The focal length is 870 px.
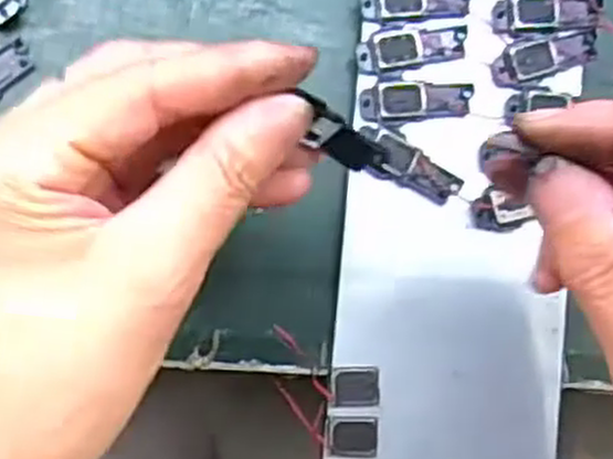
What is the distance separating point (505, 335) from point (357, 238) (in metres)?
0.061

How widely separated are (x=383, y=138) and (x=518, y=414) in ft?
0.346

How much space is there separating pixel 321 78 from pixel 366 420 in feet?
0.393

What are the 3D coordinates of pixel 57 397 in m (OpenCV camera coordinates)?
(-0.057, 0.039, 0.200)

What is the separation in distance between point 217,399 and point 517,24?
0.224 meters

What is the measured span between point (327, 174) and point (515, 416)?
10.5 centimetres

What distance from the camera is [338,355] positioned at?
300mm

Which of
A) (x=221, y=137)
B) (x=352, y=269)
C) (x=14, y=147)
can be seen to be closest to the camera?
(x=14, y=147)

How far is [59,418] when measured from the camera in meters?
0.200

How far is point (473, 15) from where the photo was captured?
0.312 meters

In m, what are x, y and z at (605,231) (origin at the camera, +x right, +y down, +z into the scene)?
(0.071, 0.000, 0.208)

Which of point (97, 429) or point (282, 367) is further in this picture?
point (282, 367)

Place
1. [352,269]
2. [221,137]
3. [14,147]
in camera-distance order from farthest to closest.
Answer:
[352,269]
[221,137]
[14,147]

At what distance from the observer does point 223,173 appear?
0.708 ft

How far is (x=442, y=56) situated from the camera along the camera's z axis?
31.0cm

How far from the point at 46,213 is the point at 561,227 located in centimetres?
12.3

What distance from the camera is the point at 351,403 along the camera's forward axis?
0.295 meters

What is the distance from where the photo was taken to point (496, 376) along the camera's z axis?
30.1cm

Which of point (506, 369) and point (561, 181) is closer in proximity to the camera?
point (561, 181)

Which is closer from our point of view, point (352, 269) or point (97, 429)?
point (97, 429)

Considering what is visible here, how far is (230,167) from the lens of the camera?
0.217 m

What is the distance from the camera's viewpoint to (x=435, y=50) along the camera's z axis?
31.0 centimetres

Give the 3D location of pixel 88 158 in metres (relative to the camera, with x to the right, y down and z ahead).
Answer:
(-0.051, -0.017, 0.205)
